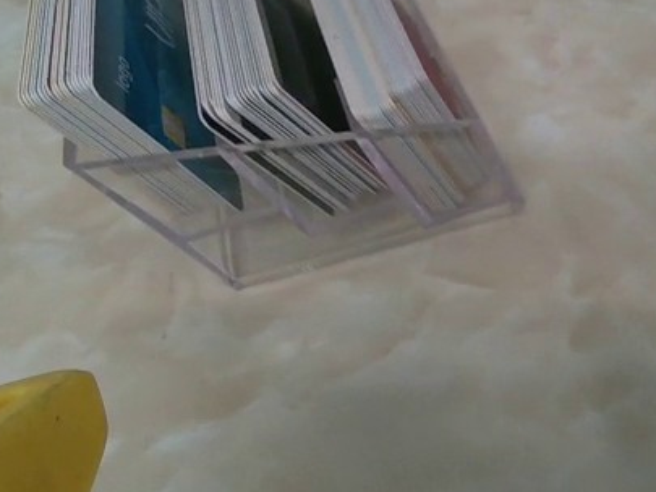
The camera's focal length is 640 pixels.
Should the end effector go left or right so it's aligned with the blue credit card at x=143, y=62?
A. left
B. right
A. left
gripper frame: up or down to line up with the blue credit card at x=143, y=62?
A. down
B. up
B. up
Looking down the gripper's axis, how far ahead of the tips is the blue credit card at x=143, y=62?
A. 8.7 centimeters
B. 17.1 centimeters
A. 8.7 centimeters
